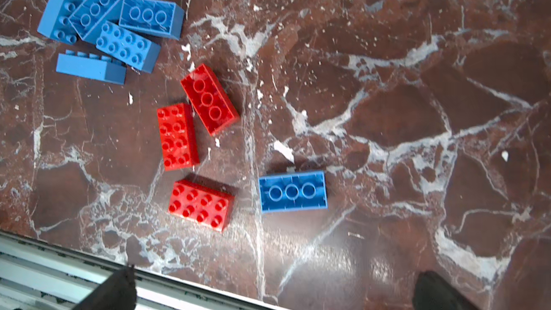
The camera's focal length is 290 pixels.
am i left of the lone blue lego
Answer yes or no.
yes

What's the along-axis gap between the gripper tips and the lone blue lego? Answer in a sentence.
In the gripper's forward direction, the gap from the tips to the lone blue lego measures 157 mm.

